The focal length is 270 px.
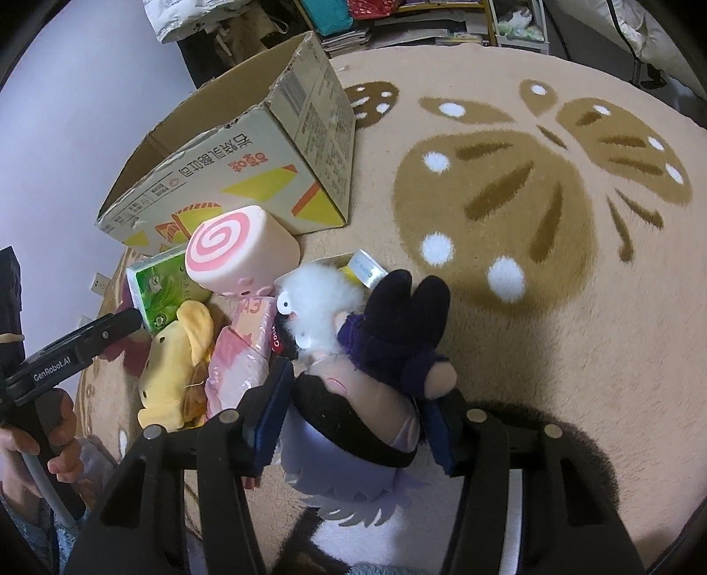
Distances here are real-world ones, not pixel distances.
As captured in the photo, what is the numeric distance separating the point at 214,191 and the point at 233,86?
14.6 cm

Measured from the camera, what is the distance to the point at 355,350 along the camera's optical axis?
10.1 cm

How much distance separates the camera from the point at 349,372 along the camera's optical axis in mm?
97

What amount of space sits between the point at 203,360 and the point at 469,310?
186 millimetres

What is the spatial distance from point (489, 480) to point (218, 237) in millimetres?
190

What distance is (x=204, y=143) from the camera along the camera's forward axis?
0.114 metres

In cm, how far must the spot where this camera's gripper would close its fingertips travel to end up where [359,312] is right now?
2.8

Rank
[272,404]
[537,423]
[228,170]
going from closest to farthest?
1. [272,404]
2. [537,423]
3. [228,170]

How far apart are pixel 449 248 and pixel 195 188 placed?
16.9 cm

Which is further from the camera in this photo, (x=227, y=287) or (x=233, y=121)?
(x=227, y=287)

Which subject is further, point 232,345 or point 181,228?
point 181,228

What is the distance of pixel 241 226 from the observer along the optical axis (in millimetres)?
161

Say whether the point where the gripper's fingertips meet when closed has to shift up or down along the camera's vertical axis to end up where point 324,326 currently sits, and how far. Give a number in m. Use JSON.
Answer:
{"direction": "up", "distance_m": 0.020}

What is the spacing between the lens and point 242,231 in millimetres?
158

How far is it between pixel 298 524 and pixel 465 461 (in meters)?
0.138

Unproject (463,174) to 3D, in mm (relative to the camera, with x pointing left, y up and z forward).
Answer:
(-81, 87, 175)

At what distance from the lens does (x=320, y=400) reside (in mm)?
90

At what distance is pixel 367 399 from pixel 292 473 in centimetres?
4.5

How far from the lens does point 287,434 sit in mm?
93

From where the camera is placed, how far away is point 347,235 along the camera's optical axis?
19.2cm

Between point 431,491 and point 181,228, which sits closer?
point 431,491

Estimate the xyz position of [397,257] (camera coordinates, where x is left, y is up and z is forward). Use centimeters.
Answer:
(-2.8, 2.3, 17.1)

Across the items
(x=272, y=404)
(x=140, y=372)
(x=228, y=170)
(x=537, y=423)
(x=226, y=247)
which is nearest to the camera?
(x=272, y=404)

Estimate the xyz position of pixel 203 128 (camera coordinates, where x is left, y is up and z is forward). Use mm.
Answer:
(173, 191, 239)

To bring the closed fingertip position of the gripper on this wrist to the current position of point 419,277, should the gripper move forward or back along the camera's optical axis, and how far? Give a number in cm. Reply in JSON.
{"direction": "forward", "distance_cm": 3.1}

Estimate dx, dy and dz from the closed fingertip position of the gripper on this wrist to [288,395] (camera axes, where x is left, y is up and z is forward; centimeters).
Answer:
(2.5, -0.2, -3.3)

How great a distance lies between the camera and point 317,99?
0.150 m
